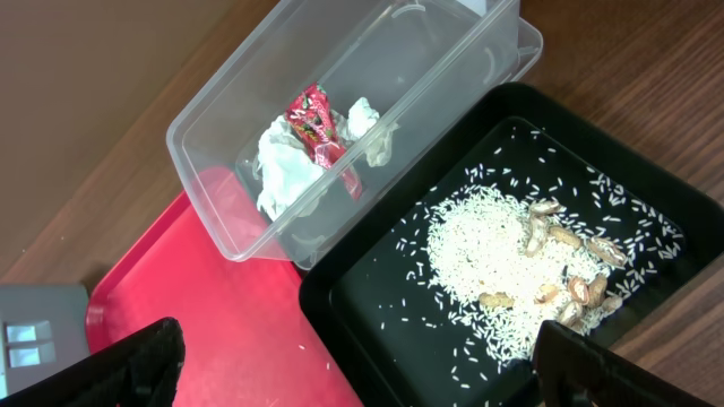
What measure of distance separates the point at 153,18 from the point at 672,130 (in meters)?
0.605

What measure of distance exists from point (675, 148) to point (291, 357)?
0.365m

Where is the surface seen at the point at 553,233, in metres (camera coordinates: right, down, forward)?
(0.152, 0.024, 0.285)

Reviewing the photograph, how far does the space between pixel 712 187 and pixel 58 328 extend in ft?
2.184

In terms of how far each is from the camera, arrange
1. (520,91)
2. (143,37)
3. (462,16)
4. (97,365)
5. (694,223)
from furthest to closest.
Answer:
1. (143,37)
2. (462,16)
3. (520,91)
4. (694,223)
5. (97,365)

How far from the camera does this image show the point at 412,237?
1.102ft

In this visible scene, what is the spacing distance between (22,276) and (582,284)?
30.67 inches

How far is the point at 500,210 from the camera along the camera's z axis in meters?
0.309

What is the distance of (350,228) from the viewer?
0.357 m

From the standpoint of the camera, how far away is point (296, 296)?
0.369 meters

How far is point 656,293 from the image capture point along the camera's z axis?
24.6 cm

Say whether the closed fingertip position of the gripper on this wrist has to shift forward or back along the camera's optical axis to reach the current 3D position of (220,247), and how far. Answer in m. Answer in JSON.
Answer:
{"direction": "forward", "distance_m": 0.197}

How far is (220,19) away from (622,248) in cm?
58.2

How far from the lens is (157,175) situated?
513 millimetres

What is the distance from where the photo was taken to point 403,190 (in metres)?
0.327

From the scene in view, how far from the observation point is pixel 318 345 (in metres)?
0.345

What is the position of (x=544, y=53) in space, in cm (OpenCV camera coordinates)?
(16.8, -13.4, 32.9)

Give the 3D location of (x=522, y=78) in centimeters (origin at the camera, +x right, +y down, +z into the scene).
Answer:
(14.8, -11.2, 33.1)

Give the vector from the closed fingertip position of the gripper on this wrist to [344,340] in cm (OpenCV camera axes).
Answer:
(-1.3, 9.0, 23.4)

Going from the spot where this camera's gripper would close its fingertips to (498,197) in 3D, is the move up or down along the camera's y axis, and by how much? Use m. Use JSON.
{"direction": "up", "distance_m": 0.039}

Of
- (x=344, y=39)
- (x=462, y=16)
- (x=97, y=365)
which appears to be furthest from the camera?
(x=344, y=39)

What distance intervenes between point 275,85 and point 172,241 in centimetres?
23.8

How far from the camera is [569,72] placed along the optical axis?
0.316 metres

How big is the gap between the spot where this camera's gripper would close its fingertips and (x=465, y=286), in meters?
0.231

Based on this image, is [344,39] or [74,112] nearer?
[344,39]

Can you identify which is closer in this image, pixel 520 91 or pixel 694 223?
pixel 694 223

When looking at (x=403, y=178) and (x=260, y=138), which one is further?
(x=260, y=138)
